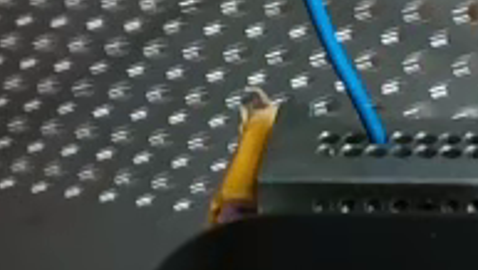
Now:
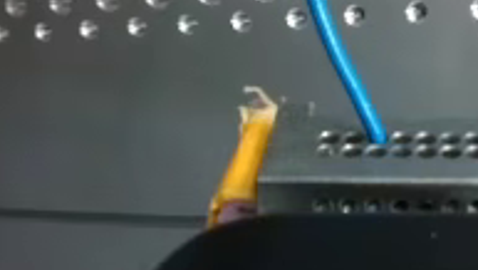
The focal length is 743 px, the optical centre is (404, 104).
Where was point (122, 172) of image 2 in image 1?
out of view
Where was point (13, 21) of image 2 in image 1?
[85, 187]
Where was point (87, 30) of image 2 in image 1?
[144, 204]
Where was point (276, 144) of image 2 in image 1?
on the gripper
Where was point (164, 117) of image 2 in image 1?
out of view
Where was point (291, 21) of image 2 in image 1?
hidden
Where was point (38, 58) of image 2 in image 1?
[101, 218]
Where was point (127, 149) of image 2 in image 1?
out of view
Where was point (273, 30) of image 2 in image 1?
hidden
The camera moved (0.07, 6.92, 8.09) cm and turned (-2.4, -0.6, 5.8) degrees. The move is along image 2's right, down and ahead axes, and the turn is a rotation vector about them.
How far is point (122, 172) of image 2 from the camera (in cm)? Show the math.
Same point in image 1: out of view, so can't triangulate
Depth ≈ 27.0 cm
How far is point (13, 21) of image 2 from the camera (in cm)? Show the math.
Same point in image 1: (85, 187)
Lens distortion: small
With the camera's turn undone = (85, 187) rotated by (2.4, 0.6, -5.8) degrees = (104, 186)
Shift in y = 186 - 21 = 165 px
Pixels from centre = 186 - 104 = 82 px
Depth = (focal length × move down - pixels from centre × move ahead) / shift = (743 × 6.92 - 82 × 8.09) / 165 = (5141.56 - 663.38) / 165 = 4478.18 / 165 = 27.1 cm
